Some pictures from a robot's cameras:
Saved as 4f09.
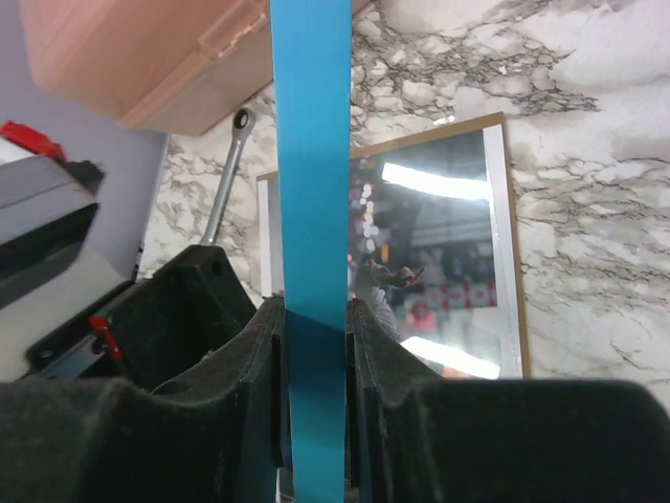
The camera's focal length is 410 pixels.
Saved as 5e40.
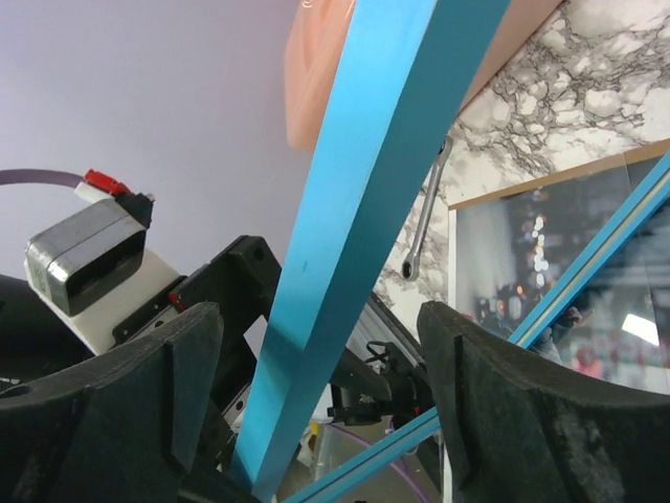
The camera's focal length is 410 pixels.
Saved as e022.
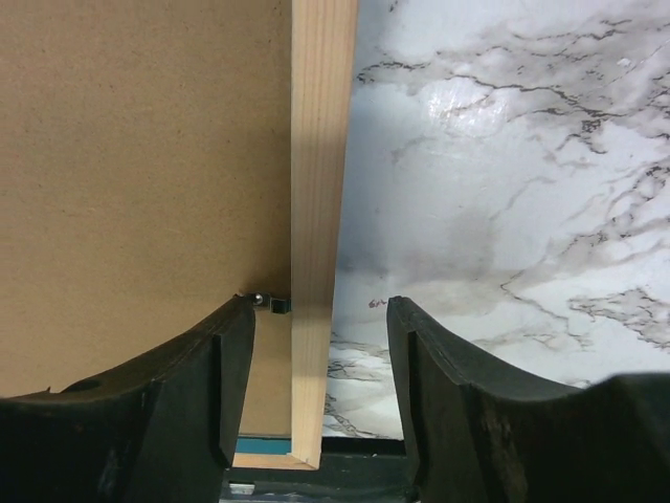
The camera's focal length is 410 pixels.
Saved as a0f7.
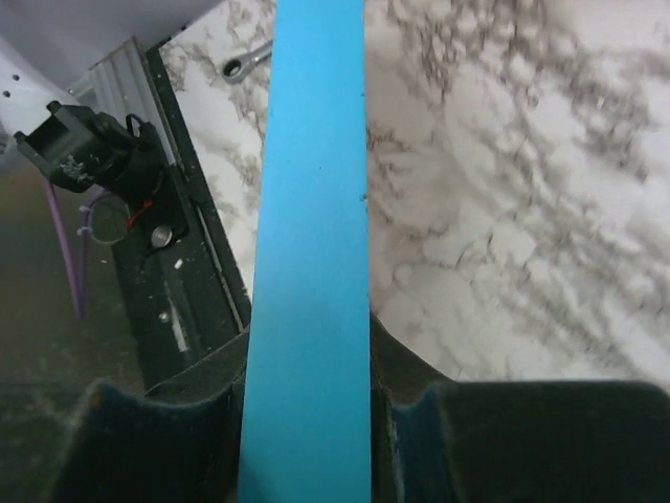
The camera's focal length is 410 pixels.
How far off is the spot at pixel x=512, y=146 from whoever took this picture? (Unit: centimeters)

39.9

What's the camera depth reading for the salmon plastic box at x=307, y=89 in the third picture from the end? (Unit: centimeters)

52.6

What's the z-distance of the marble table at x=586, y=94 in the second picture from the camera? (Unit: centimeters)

38.8

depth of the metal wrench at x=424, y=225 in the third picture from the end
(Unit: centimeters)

63.7

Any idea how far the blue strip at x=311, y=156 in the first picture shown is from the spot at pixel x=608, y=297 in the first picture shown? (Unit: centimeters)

32.1

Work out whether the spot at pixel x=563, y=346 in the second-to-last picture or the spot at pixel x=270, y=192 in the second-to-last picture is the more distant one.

spot at pixel x=563, y=346 in the second-to-last picture

